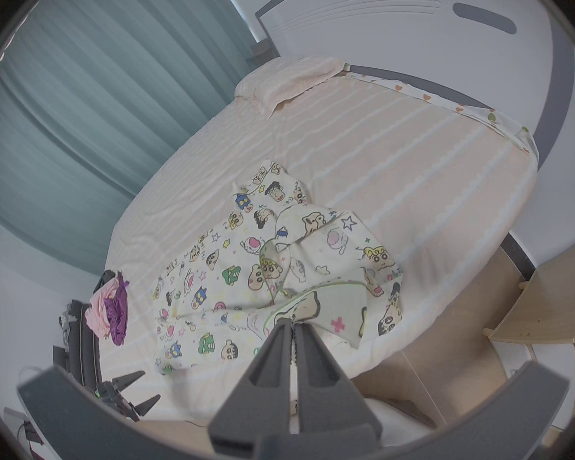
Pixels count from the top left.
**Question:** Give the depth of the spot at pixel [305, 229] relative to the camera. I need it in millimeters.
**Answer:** 290 mm

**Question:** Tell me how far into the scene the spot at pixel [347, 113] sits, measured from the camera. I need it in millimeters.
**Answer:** 432 mm

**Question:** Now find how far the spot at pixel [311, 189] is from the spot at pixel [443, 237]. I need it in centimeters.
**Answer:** 26.1 cm

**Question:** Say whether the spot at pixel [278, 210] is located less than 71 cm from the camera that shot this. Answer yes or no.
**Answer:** Yes

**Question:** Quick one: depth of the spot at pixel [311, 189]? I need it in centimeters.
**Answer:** 35.3 cm

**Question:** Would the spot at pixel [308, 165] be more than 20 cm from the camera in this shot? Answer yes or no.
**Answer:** Yes

